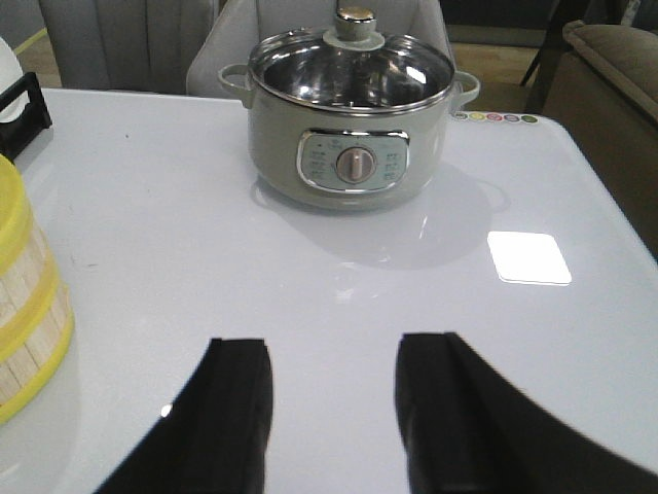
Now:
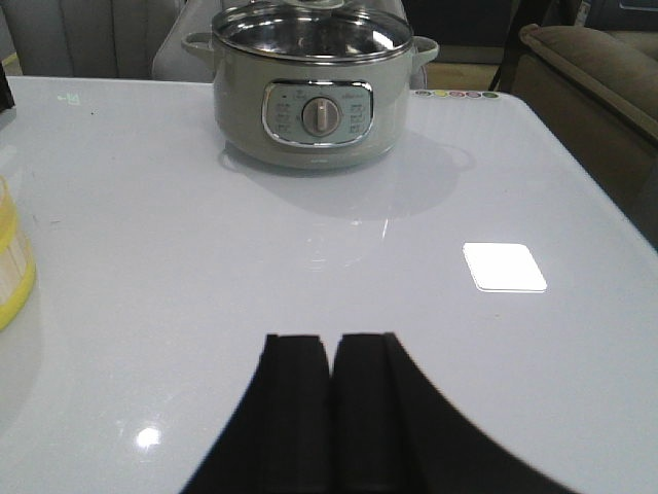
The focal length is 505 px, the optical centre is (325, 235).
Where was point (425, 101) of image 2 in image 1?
[460, 125]
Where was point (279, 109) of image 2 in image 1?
[313, 157]
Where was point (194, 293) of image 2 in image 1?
hidden
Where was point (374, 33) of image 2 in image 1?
[414, 72]
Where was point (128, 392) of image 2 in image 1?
hidden
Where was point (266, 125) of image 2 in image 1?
[300, 170]
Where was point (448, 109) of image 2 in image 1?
[485, 136]
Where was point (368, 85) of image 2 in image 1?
[405, 135]
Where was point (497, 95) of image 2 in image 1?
[536, 118]
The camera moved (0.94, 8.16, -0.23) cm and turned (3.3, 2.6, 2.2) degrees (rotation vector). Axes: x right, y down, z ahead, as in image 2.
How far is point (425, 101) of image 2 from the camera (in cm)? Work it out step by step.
In image 1: (460, 125)
Lens distortion: small
With the camera's turn undone = (460, 125) rotated by (-3.3, -2.6, -2.2) degrees = (431, 152)
Shift in y = 152 - 101 = 51 px
Pixels from centre = 152 - 235 = -83 px
Depth = (focal length * move down - pixels from centre * move ahead) / shift = (505 * 8.16 - (-83) * (-0.23)) / 51 = (4120.8 - 19.09) / 51 = 4101.71 / 51 = 80.4 cm
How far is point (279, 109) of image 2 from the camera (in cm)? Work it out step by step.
In image 1: (313, 157)
Lens distortion: small
With the camera's turn undone = (313, 157) rotated by (-3.3, -2.6, -2.2) degrees = (288, 187)
Shift in y = 187 - 109 = 78 px
Pixels from centre = 187 - 235 = -48 px
Depth = (focal length * move down - pixels from centre * move ahead) / shift = (505 * 8.16 - (-48) * (-0.23)) / 78 = (4120.8 - 11.04) / 78 = 4109.76 / 78 = 52.7 cm
